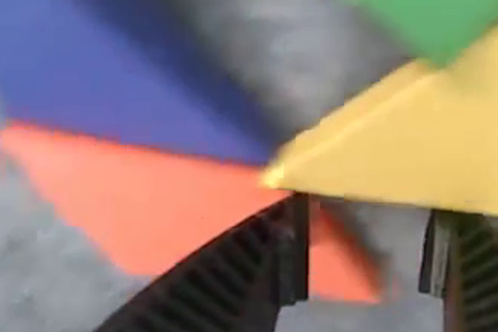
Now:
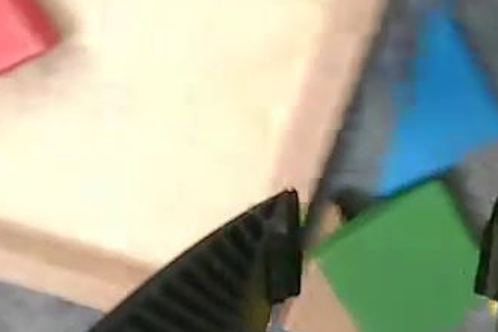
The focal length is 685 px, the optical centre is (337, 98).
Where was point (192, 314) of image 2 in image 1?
on the gripper
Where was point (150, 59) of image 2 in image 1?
out of view
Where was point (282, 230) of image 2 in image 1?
on the gripper
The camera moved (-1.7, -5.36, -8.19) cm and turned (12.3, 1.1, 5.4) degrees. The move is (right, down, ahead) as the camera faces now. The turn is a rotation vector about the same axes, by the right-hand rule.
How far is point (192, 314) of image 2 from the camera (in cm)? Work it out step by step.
Same point in image 1: it moves with the camera, so can't triangulate
Estimated depth ≈ 9.3 cm
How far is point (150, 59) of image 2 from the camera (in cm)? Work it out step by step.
Same point in image 1: out of view, so can't triangulate
Estimated depth ≈ 15.8 cm
